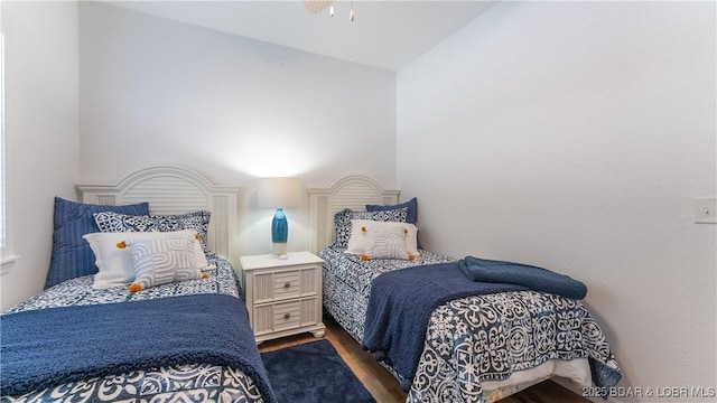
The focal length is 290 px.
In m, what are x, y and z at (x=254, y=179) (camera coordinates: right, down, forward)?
(-0.94, -0.20, 2.59)

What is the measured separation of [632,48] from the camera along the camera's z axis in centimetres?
148

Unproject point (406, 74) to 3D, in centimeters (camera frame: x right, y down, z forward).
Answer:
(52, -139, 313)

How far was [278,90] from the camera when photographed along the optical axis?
105 inches

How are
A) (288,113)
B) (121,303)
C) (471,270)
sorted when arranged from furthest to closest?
(288,113) → (471,270) → (121,303)

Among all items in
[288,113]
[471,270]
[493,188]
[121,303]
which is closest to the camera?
[121,303]

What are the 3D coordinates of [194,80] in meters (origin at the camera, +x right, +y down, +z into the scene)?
(-1.36, -1.01, 2.37)

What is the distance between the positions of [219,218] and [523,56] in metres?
2.62

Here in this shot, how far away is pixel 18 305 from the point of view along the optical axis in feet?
4.53

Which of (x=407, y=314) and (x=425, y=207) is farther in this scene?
(x=425, y=207)

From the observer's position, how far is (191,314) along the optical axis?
3.72 ft

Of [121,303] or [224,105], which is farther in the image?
[224,105]

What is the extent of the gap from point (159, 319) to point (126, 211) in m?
1.30

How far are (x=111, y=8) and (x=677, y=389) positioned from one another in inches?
163

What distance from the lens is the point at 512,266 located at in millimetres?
1736

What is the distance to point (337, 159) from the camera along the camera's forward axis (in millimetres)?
2943

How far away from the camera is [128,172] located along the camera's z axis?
2168 mm

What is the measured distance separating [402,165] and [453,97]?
2.96 ft

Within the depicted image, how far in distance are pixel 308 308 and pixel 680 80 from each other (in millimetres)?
2569

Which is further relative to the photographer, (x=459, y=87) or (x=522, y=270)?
(x=459, y=87)

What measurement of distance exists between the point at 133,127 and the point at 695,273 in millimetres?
3484

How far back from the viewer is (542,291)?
1.51 meters

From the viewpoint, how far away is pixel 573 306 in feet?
4.88
